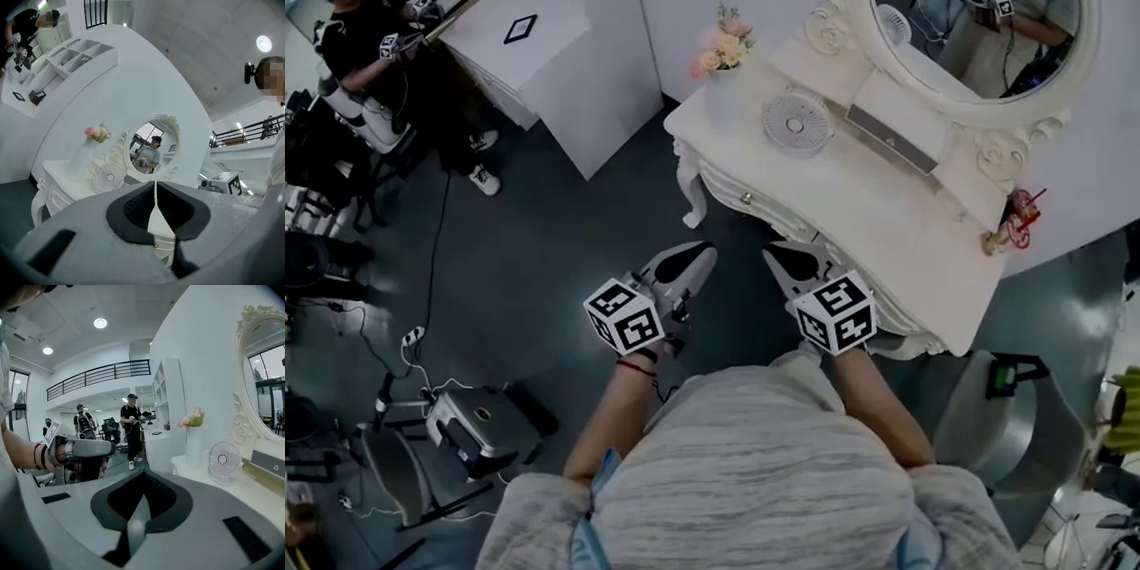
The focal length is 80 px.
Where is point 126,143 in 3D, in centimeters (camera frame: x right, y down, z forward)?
(-14.1, 0.7, 74.7)

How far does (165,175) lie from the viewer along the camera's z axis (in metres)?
0.761

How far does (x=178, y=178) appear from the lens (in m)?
0.787

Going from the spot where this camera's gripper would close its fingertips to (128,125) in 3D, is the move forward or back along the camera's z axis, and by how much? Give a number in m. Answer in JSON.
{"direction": "forward", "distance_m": 0.678}

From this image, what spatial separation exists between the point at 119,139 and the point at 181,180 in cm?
75.0

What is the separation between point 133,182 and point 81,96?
1024 millimetres

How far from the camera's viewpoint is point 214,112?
11.839 ft

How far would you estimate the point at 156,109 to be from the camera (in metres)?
0.859

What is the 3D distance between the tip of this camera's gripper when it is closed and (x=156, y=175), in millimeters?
705

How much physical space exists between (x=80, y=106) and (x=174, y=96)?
1091 millimetres

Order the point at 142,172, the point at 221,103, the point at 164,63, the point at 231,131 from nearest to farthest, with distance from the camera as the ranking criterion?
the point at 142,172 → the point at 164,63 → the point at 231,131 → the point at 221,103

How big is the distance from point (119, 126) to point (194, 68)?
5.115m

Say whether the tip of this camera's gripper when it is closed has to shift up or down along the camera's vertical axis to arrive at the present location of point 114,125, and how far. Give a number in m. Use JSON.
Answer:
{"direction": "up", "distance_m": 0.208}

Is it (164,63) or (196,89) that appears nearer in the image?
(164,63)

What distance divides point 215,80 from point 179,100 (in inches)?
173.86

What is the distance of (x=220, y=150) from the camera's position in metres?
2.306

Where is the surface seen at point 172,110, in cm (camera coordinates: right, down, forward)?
(33.7, -37.3, 89.1)

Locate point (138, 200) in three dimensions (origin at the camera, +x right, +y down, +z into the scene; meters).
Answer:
(-0.005, 0.057, 0.073)

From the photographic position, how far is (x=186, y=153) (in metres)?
0.845

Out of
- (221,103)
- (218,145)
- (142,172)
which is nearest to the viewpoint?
(142,172)

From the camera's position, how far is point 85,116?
0.755 m

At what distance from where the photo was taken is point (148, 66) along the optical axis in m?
0.986

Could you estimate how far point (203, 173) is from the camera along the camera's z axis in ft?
13.458

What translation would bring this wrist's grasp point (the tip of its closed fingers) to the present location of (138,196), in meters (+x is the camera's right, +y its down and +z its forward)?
(-0.029, 0.001, -0.035)

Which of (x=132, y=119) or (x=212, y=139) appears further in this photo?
(x=212, y=139)

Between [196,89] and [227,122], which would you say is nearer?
[227,122]

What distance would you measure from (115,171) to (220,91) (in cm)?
560.8
